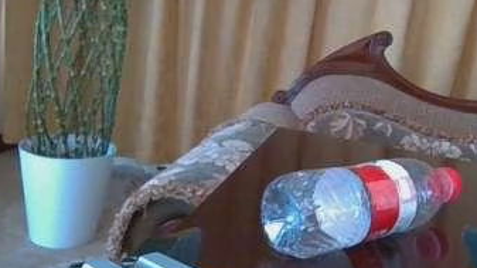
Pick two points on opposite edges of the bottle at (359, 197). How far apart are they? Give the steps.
Actual size ≈ 6.0 cm
Endpoints: (353, 165), (369, 242)
Size in the image = √((369 − 353)² + (242 − 165)²) = 79 px
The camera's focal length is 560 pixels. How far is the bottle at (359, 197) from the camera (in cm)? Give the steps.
Distance = focal length × actual size ÷ size in the image = 560 × 6.0 ÷ 79 = 42.5 cm
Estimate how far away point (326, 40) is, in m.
2.455
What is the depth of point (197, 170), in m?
1.144
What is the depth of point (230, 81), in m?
2.574
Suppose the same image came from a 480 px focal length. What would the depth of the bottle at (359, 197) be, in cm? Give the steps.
Distance = focal length × actual size ÷ size in the image = 480 × 6.0 ÷ 79 = 36.5 cm
